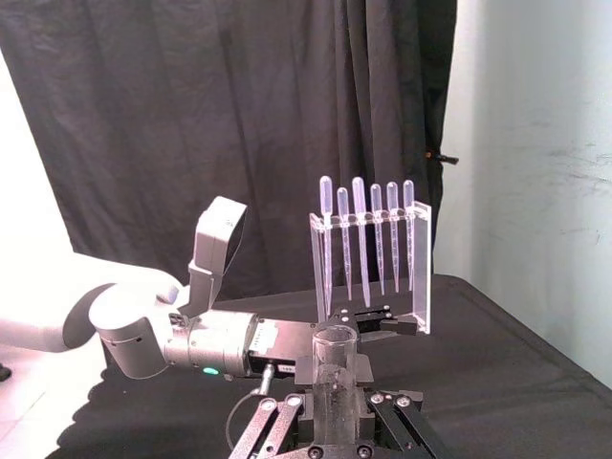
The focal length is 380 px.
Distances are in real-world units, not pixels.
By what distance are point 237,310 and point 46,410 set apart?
865mm

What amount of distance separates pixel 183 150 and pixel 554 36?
97.5 centimetres

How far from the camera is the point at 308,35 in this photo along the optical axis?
1034 mm

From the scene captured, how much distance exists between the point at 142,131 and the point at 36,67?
1.054 feet

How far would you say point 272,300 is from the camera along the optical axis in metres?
0.721

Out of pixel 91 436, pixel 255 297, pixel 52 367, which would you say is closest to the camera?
pixel 91 436

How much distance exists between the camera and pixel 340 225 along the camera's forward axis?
50.3 centimetres

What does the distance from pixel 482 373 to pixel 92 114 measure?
118.1 centimetres

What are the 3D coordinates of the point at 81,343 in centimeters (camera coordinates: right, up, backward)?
(-22.9, -10.9, -37.5)

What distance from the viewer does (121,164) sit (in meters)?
1.136

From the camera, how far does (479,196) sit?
1159 mm

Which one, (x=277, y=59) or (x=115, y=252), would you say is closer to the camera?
(x=277, y=59)

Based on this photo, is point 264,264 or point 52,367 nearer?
point 264,264

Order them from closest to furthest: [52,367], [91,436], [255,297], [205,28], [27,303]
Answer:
[27,303] → [91,436] → [255,297] → [205,28] → [52,367]

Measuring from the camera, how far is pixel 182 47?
105.6 centimetres

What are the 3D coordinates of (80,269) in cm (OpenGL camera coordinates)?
(-23.7, -3.5, -38.6)

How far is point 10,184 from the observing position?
1117mm

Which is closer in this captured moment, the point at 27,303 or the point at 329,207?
the point at 27,303

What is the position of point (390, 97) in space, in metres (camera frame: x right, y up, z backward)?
(0.170, 0.292, -0.791)

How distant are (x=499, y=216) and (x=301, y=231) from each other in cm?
58.3

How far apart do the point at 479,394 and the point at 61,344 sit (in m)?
0.443

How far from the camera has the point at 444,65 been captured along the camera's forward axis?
100.5 centimetres

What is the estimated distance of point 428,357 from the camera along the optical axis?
506 millimetres
